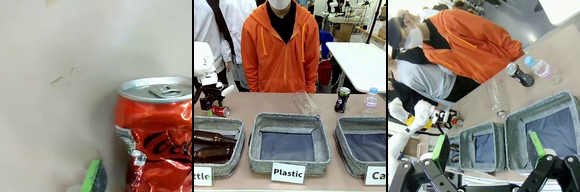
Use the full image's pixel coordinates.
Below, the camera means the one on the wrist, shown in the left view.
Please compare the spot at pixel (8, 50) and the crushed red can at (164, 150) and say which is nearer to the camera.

the crushed red can at (164, 150)

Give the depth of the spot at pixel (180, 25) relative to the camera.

12.7 cm

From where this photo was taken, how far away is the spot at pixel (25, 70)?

14.1 cm

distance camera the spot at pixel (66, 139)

15.1 cm

